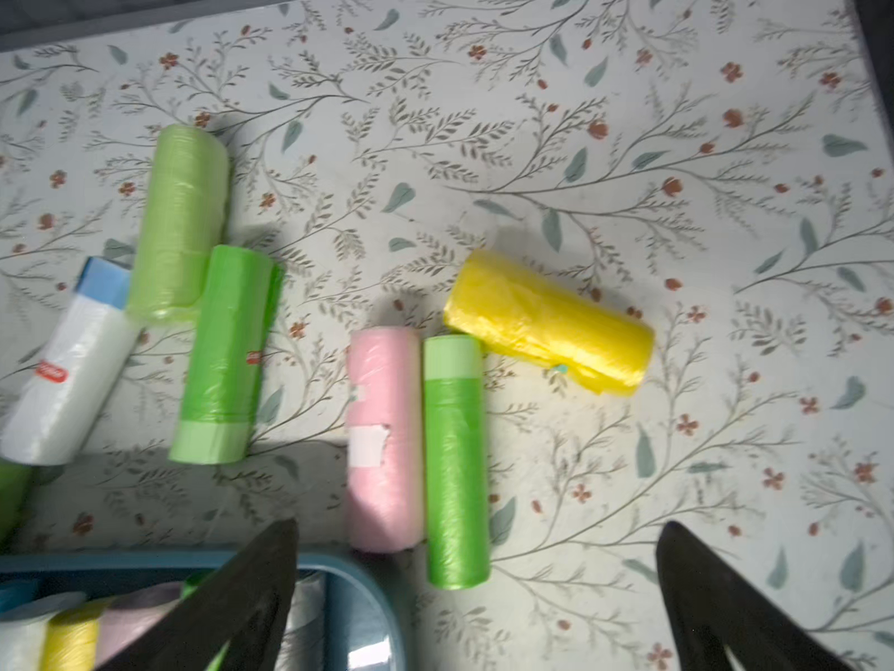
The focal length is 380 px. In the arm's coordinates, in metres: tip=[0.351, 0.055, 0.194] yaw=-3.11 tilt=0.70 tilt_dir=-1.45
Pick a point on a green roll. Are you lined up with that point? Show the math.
Green roll: pixel (457, 471)
Where the gripper would land if it went straight down: (501, 466)
Error right in the image ≈ -0.027 m
Error up in the image ≈ 0.000 m
Image right, in the arm's axes = (cos(yaw), sin(yaw)) = (cos(-3.11), sin(-3.11)) = (-1.000, -0.032)
Image up, in the arm's axes = (-sin(yaw), cos(yaw)) = (0.032, -1.000)
Move = error right × image right + error up × image up = -0.027 × (-1.000, -0.032) + 0.000 × (0.032, -1.000) = (0.027, 0.001) m
Goal = tip + move = (0.351, 0.055) + (0.027, 0.001) = (0.378, 0.056) m
Distance to move = √(0.027² + 0.001²) = 0.027 m
Lined up (within 0.02 m)? 0.027 ≥ 0.02, so no
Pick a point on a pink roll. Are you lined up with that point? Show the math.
Pink roll: pixel (386, 504)
Where the gripper would land if it went straight down: (501, 466)
Error right in the image ≈ -0.070 m
Error up in the image ≈ -0.018 m
Image right, in the arm's axes = (cos(yaw), sin(yaw)) = (cos(-3.11), sin(-3.11)) = (-1.000, -0.032)
Image up, in the arm's axes = (-sin(yaw), cos(yaw)) = (0.032, -1.000)
Move = error right × image right + error up × image up = -0.070 × (-1.000, -0.032) + (-0.018) × (0.032, -1.000) = (0.069, 0.020) m
Goal = tip + move = (0.351, 0.055) + (0.069, 0.020) = (0.420, 0.075) m
Distance to move = √(0.069² + 0.020²) = 0.072 m
Lined up (within 0.02 m)? 0.072 ≥ 0.02, so no
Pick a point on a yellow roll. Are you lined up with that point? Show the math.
Yellow roll: pixel (535, 322)
Where the gripper would land if it went straight down: (501, 466)
Error right in the image ≈ 0.024 m
Error up in the image ≈ 0.087 m
Image right, in the arm's axes = (cos(yaw), sin(yaw)) = (cos(-3.11), sin(-3.11)) = (-1.000, -0.032)
Image up, in the arm's axes = (-sin(yaw), cos(yaw)) = (0.032, -1.000)
Move = error right × image right + error up × image up = 0.024 × (-1.000, -0.032) + 0.087 × (0.032, -1.000) = (-0.021, -0.088) m
Goal = tip + move = (0.351, 0.055) + (-0.021, -0.088) = (0.330, -0.033) m
Distance to move = √((-0.021)² + (-0.088)²) = 0.090 m
Lined up (within 0.02 m)? 0.090 ≥ 0.02, so no
